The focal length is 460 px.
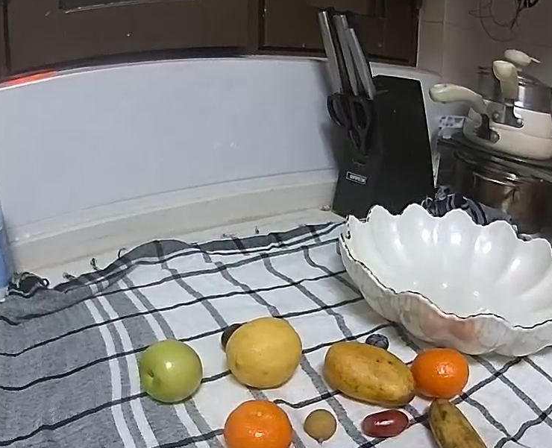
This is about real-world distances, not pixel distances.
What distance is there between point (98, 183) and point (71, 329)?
0.234m

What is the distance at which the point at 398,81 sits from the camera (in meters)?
0.673

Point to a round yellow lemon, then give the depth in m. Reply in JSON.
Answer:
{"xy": [264, 352], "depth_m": 0.333}

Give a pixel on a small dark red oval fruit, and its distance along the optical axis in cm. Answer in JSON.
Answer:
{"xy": [385, 423], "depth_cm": 29.8}

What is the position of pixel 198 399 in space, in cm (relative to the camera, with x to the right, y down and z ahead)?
(-6.1, 13.5, 33.4)

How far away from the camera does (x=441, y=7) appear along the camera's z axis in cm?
81.1

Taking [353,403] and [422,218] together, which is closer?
[353,403]

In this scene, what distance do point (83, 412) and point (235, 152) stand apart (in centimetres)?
45.7

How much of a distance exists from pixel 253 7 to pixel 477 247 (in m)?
0.495

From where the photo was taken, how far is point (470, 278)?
21.27 inches

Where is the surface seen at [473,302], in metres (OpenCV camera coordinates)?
(0.230, 0.081, 0.497)

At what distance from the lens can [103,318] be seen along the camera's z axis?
446 mm

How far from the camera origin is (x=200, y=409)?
0.324 metres

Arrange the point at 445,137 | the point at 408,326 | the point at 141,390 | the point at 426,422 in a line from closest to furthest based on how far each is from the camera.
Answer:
the point at 426,422 < the point at 141,390 < the point at 408,326 < the point at 445,137

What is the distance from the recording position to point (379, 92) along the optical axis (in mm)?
649

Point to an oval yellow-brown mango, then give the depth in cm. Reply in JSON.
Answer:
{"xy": [368, 373], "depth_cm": 32.6}

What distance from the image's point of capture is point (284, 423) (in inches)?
10.91

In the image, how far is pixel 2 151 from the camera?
50.6 cm

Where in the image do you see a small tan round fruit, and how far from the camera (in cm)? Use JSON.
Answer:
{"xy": [320, 424], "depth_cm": 29.4}

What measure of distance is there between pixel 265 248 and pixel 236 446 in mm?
357

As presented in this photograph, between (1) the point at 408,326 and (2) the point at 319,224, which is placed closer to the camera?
(1) the point at 408,326

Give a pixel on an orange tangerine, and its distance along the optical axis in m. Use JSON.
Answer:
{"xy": [439, 373], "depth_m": 0.327}

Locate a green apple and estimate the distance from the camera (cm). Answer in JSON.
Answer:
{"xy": [171, 370], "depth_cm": 31.7}
